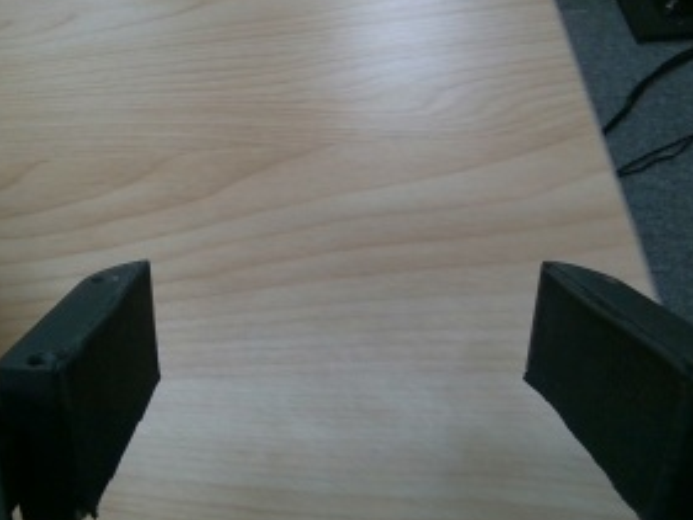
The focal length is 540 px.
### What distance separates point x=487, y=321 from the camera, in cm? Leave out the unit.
15.3

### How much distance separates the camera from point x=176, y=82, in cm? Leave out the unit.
21.5

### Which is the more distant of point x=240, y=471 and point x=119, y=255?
point x=119, y=255

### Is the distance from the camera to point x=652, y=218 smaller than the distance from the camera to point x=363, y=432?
No.

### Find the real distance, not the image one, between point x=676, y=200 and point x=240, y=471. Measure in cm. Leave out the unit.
108.9

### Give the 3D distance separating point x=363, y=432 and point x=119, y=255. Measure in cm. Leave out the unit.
9.7

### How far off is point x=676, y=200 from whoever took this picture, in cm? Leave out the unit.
101.4

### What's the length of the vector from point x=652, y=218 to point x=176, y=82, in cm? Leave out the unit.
99.1

